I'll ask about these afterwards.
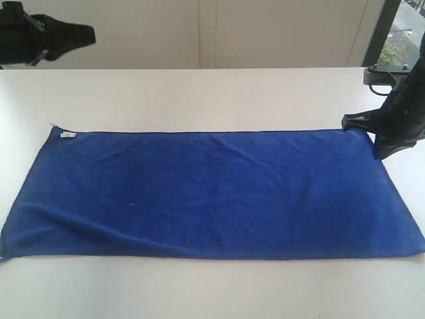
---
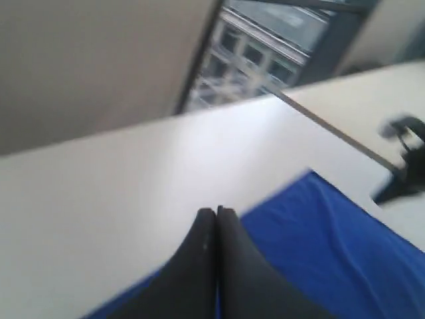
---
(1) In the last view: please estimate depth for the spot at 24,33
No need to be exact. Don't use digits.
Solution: Fifty-three centimetres.
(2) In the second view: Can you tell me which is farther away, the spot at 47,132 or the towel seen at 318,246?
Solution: The spot at 47,132.
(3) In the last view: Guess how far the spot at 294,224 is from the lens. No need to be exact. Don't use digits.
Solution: Fifty centimetres.
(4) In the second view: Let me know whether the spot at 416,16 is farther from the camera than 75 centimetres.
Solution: Yes.
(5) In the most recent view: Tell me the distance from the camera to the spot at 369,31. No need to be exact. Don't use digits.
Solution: One hundred eighty-one centimetres.
